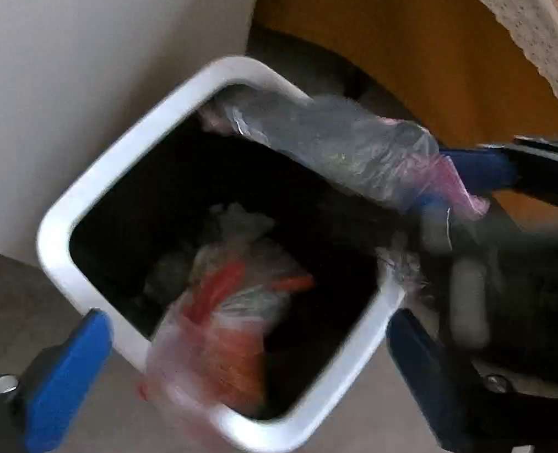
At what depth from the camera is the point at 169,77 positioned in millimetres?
266

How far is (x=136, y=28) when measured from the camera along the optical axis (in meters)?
0.183

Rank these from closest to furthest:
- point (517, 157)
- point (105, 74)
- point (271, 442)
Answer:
1. point (517, 157)
2. point (271, 442)
3. point (105, 74)

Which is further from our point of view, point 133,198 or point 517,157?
point 133,198

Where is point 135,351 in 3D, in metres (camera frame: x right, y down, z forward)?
(-0.076, 0.069, 0.163)

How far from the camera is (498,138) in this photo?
38.0cm

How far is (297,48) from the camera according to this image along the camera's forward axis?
60.2 centimetres

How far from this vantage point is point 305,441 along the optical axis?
43.1 cm

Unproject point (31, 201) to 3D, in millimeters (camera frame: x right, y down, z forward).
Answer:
(-181, -18, 200)

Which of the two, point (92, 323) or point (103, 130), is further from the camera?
point (103, 130)

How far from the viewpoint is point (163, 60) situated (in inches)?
9.36

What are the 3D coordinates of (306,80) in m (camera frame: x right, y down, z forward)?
(0.055, -0.268, 0.585)

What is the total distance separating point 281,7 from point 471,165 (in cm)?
41.8

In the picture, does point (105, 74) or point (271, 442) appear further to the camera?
point (105, 74)

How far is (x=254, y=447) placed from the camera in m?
0.159

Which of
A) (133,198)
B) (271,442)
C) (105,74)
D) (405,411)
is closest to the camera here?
(271,442)

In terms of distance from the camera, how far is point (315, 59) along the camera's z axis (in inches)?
23.75

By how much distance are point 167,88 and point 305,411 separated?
0.280 m

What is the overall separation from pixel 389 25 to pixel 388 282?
32.7 centimetres

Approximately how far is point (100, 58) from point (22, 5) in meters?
0.079

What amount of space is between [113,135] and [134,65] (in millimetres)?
68

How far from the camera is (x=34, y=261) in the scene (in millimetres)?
249

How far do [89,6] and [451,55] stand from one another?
14.92 inches
